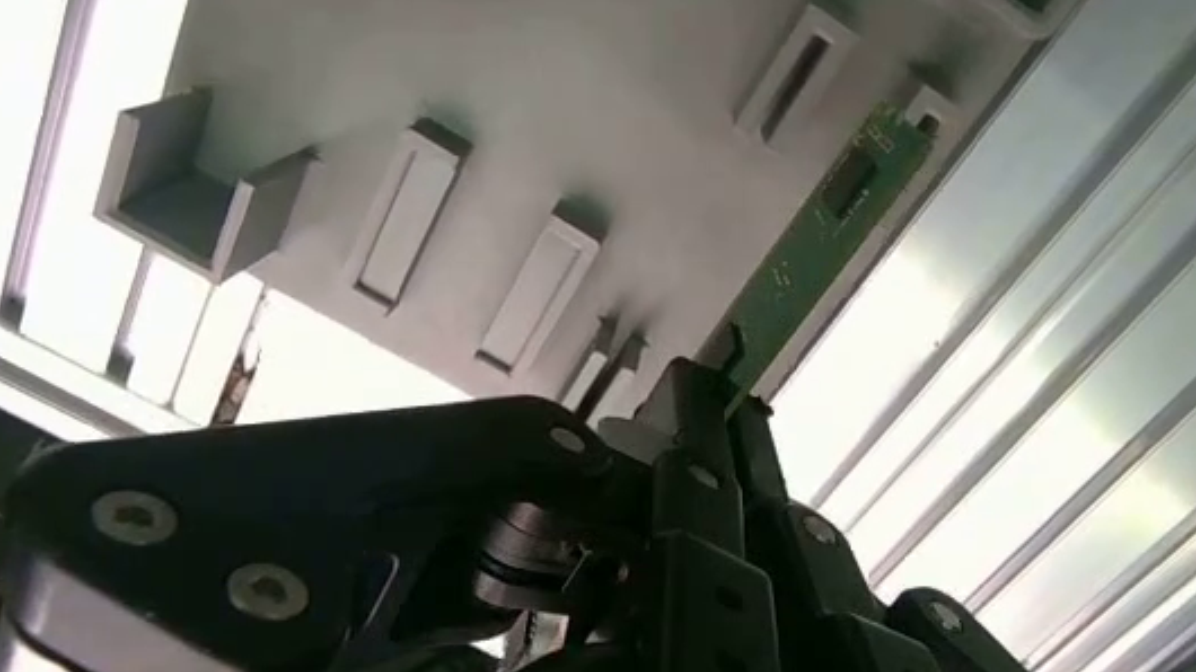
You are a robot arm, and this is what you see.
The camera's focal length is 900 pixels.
Q1. how long the thin green board in real life
A1. 0.05 m end to end.

Q2. Report the depth value at the thin green board.
A2. 0.16 m or so.

